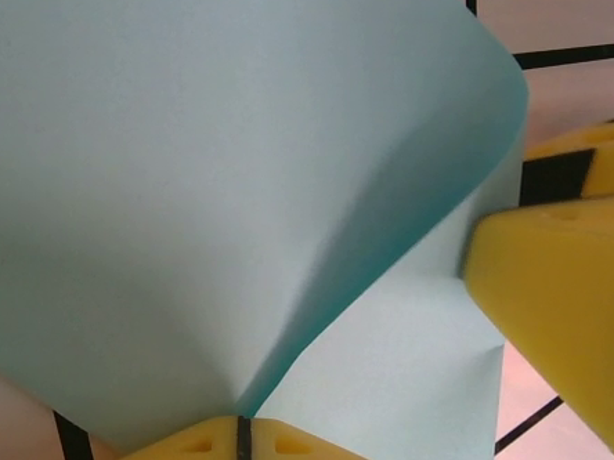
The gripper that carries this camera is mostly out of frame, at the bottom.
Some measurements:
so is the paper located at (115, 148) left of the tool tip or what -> yes
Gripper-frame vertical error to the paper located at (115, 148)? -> up 5.1 cm
